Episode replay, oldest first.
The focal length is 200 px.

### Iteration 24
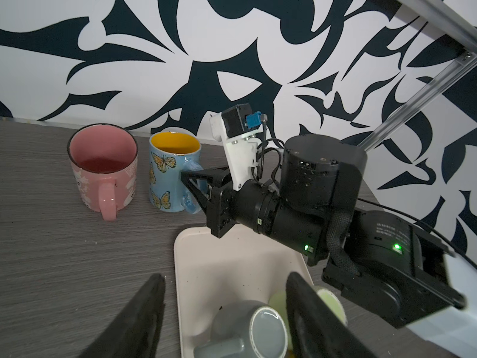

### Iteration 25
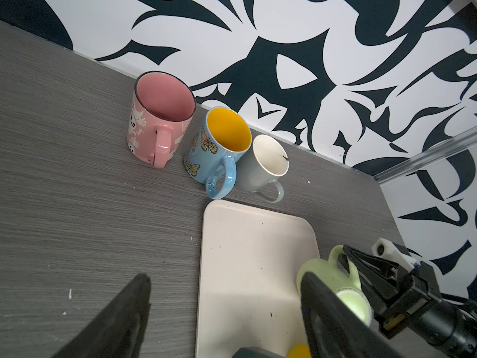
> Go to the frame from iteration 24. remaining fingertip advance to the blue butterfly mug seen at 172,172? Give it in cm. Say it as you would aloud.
twenty centimetres
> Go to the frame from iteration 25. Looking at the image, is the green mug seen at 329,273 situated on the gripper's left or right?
right
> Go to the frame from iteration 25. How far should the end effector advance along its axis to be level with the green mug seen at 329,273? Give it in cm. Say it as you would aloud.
fifteen centimetres
